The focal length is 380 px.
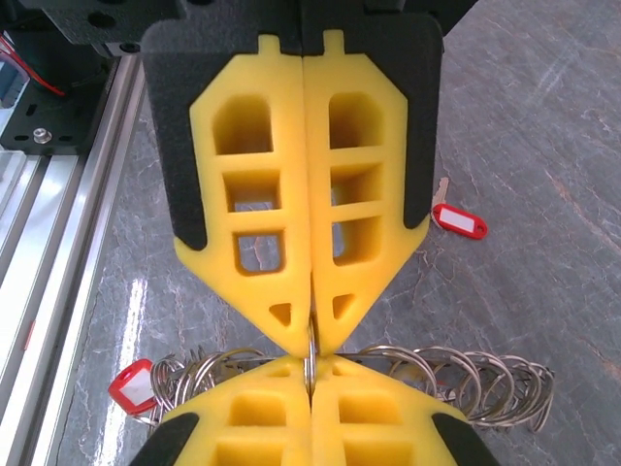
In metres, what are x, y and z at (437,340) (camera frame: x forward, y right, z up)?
(0.264, 0.086, -0.077)

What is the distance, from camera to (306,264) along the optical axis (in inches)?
3.06

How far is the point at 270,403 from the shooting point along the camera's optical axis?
0.07m

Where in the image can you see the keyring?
(441, 363)

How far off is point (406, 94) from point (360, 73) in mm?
10

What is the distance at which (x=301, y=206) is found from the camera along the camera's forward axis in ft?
0.24

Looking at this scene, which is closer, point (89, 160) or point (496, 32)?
point (89, 160)

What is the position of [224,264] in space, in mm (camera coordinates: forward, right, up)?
(75, -18, -7)

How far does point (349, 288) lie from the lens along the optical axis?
0.08m

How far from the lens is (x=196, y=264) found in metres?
0.07

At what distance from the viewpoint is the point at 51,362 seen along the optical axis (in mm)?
236

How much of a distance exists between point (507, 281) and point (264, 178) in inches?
10.87

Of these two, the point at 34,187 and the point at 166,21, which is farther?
the point at 34,187

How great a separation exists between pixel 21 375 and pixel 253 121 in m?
0.25

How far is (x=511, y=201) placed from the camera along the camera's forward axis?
0.34 m

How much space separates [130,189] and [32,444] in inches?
7.16

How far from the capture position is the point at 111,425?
0.717 ft
